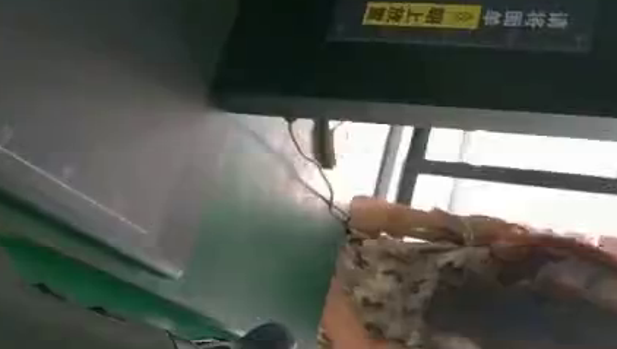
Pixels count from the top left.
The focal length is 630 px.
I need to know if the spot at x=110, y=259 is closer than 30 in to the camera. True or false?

true

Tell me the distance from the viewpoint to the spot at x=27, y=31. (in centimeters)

37.1 cm from the camera.

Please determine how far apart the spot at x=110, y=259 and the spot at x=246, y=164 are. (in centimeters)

Roughly 20.3 cm.

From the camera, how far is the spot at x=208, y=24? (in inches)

21.0 in from the camera.

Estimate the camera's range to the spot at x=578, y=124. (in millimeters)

About 426 mm.

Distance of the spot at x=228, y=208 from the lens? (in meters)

Roughly 0.620 m.

